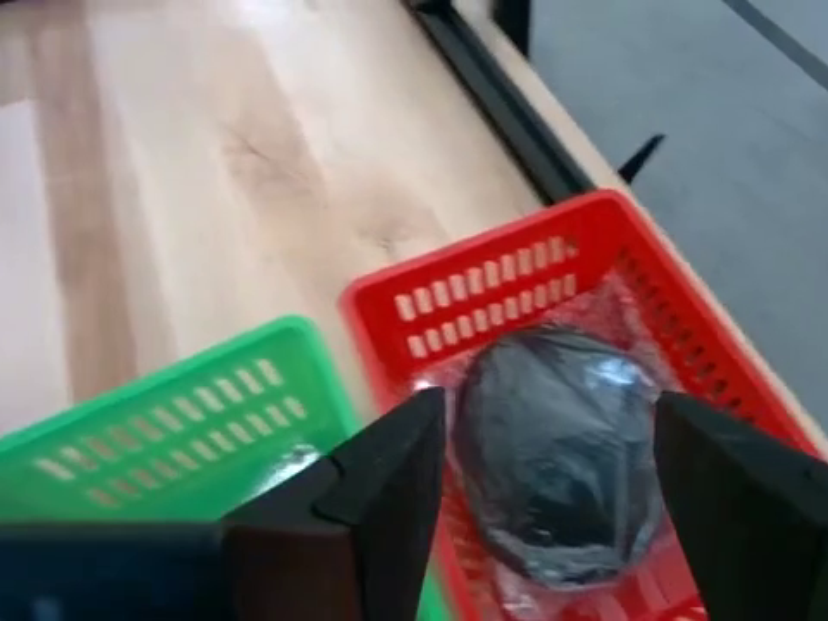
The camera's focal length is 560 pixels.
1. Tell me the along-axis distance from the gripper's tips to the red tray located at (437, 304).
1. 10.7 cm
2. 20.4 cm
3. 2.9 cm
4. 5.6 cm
1
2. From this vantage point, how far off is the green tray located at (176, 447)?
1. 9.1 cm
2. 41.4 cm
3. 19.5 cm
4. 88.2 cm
3
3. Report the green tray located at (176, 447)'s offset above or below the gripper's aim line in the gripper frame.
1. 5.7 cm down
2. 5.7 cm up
1
